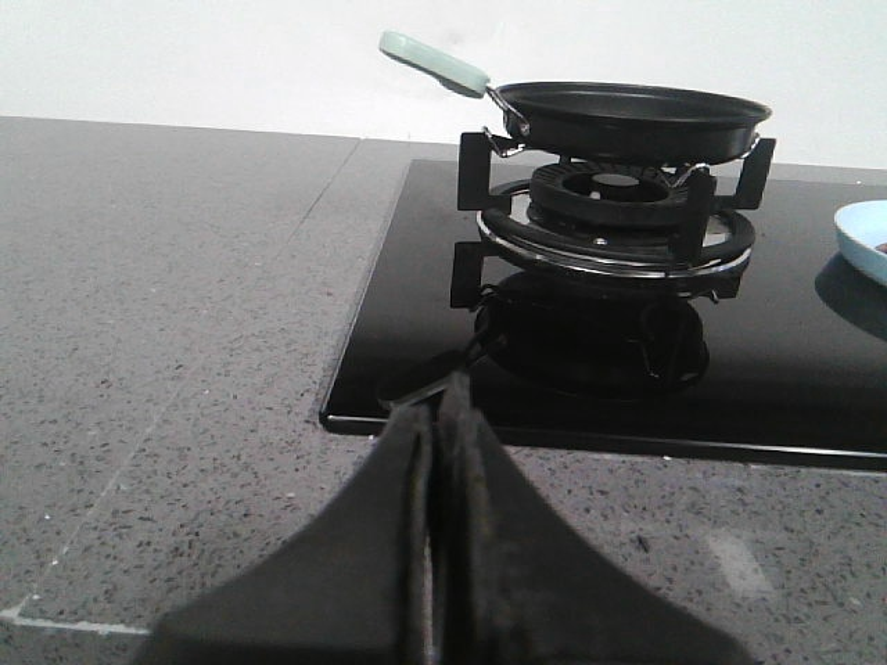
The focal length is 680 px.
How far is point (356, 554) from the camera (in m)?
0.071
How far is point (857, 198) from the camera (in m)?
0.573
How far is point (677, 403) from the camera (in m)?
0.270
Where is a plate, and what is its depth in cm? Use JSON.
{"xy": [861, 222], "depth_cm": 44.8}
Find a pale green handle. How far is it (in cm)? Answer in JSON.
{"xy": [458, 75], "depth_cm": 36.8}
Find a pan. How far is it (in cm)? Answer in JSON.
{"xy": [695, 139], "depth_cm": 35.2}
